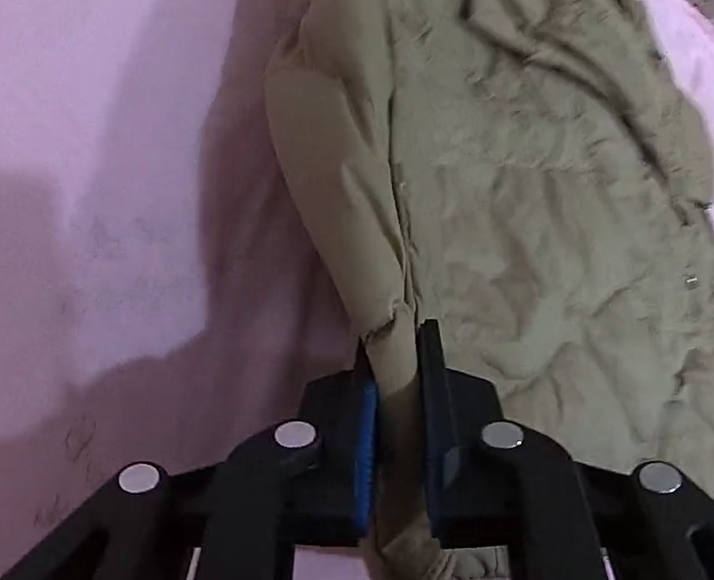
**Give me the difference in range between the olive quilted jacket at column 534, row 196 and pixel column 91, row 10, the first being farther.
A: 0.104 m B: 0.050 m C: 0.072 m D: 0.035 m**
C: 0.072 m

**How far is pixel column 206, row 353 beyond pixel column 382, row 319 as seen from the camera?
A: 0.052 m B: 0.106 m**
A: 0.052 m

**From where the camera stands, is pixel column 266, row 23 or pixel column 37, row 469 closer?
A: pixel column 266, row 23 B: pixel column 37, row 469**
B: pixel column 37, row 469

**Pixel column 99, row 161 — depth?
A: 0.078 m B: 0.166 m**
B: 0.166 m

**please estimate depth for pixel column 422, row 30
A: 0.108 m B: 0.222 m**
B: 0.222 m

